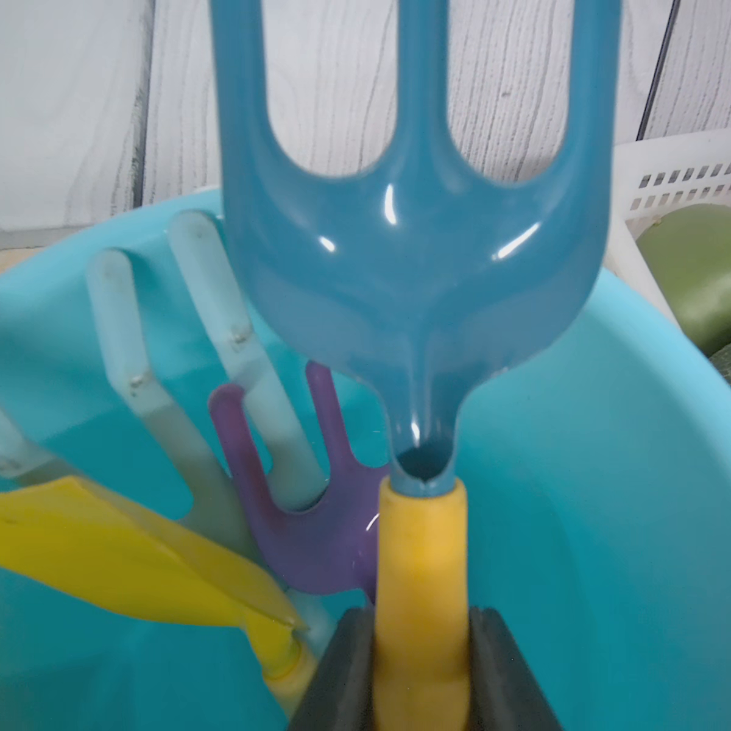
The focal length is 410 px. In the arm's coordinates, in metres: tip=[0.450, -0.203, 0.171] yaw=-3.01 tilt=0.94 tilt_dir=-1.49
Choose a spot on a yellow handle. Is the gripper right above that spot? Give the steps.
Yellow handle: at (421, 600)
Spot straight below the gripper: (406, 612)
Gap right in the picture ≈ 0.001 m
Gap up in the picture ≈ 0.003 m
Picture right, in the arm's axes = (cos(yaw), sin(yaw)) = (cos(-3.01), sin(-3.01)) = (-0.991, -0.131)
Picture up, in the arm's axes = (-sin(yaw), cos(yaw)) = (0.131, -0.991)
Move = gap right * picture right + gap up * picture up = 0.001 * (-0.991, -0.131) + 0.003 * (0.131, -0.991) = (-0.001, -0.003) m
Goal = tip + move = (0.450, -0.203) + (-0.001, -0.003) = (0.449, -0.206) m
Distance to move = sqrt((-0.001)^2 + (-0.003)^2) = 0.003 m
Lined up (within 0.02 m)? 0.003 < 0.02, so yes
